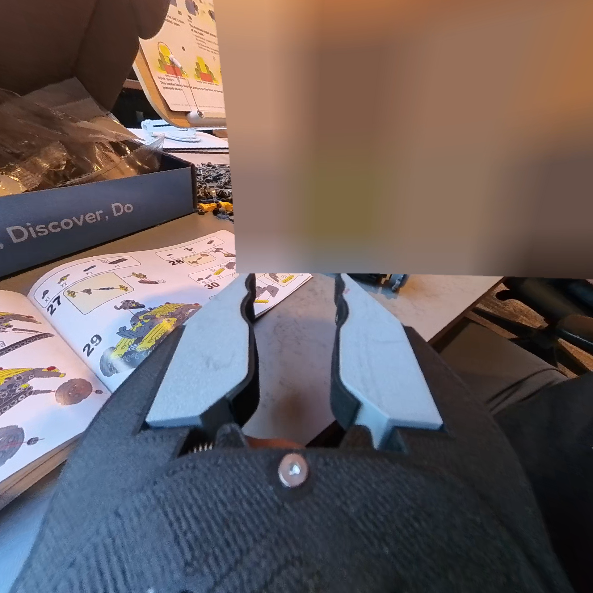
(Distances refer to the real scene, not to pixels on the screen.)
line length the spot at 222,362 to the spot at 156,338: 0.095 m
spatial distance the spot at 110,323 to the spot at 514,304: 2.084 m
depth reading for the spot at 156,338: 0.149 m
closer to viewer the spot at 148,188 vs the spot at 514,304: The spot at 148,188
